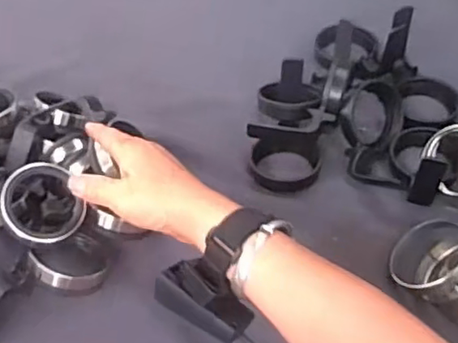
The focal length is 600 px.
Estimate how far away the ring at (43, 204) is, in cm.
51.7
